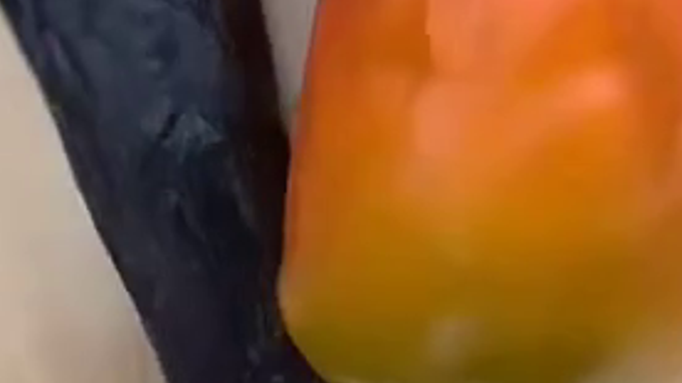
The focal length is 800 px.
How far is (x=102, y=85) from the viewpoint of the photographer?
0.324 ft

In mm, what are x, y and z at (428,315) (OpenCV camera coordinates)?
(8, 11, 72)

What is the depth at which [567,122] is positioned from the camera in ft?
0.22

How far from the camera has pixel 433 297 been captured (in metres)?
0.07

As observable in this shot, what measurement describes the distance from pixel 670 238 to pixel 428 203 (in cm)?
1.9

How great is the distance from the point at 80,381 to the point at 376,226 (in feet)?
0.19

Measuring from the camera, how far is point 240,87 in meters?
0.10

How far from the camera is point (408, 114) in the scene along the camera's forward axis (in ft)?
0.23

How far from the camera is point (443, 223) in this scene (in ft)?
0.23

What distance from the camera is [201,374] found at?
10.0 centimetres

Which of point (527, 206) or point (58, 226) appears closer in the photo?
point (527, 206)

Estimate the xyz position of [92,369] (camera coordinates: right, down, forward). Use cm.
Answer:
(-3.5, 2.5, 10.7)

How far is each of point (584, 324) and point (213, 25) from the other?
5.3 cm

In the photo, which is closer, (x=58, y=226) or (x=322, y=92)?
(x=322, y=92)

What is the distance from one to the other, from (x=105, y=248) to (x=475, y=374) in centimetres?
5.5

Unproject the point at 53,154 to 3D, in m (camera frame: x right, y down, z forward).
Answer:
(-0.040, -0.005, 0.109)

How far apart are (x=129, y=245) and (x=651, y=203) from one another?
0.06 metres

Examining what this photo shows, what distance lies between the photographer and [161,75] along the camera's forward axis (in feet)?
0.32

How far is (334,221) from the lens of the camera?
76mm
